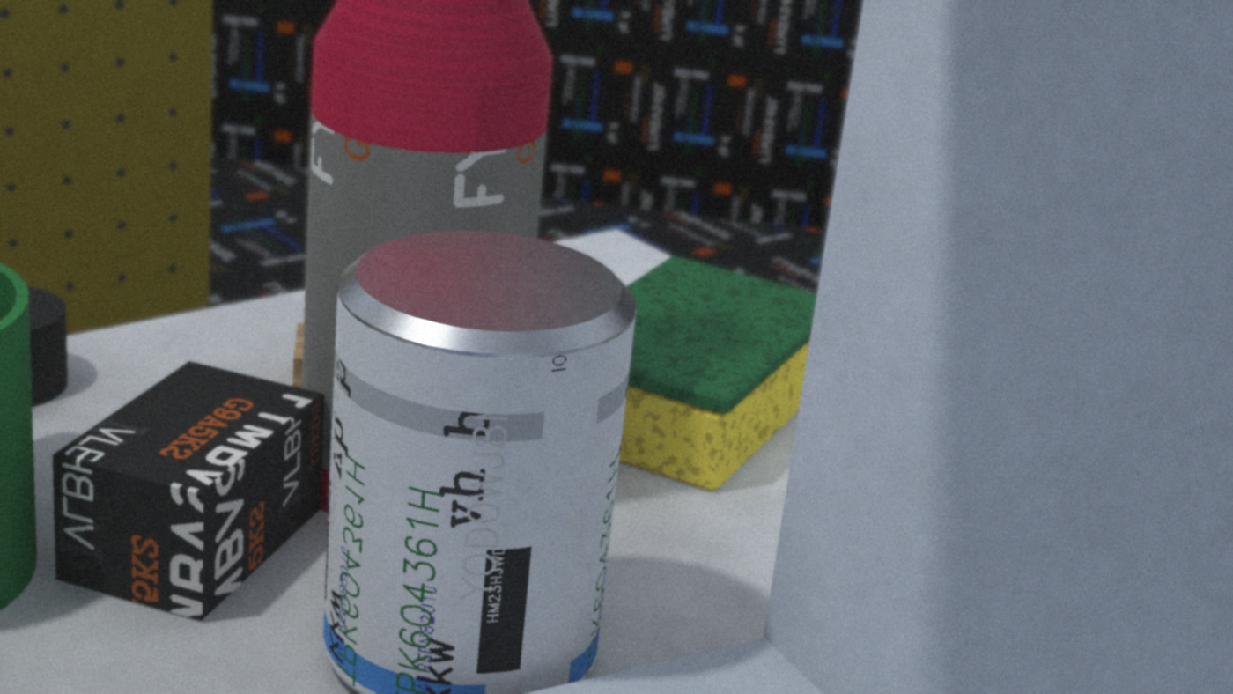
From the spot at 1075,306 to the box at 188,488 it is 24 cm.
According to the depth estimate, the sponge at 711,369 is 59 cm from the camera.
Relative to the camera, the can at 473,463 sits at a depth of 42 cm.
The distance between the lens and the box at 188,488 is 48 cm.
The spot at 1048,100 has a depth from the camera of 37 cm.
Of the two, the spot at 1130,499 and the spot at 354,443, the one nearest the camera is the spot at 1130,499.
